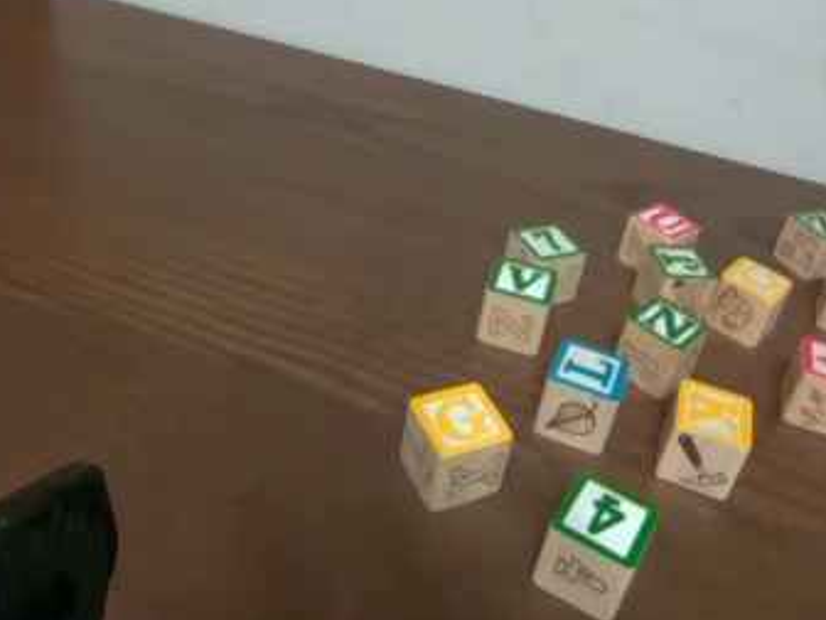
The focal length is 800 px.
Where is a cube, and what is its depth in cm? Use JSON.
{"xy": [588, 375], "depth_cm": 32.5}
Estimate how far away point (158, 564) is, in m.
0.257
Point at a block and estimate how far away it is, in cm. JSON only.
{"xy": [605, 522], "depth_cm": 26.4}
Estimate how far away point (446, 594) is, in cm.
26.6
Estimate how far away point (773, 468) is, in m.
0.341
